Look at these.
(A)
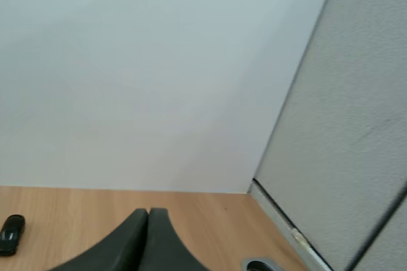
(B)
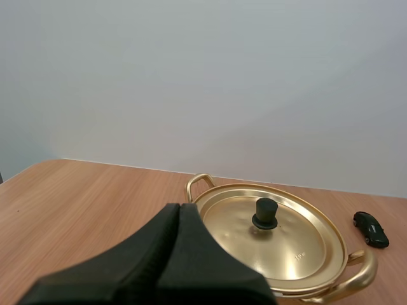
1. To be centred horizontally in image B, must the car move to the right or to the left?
left
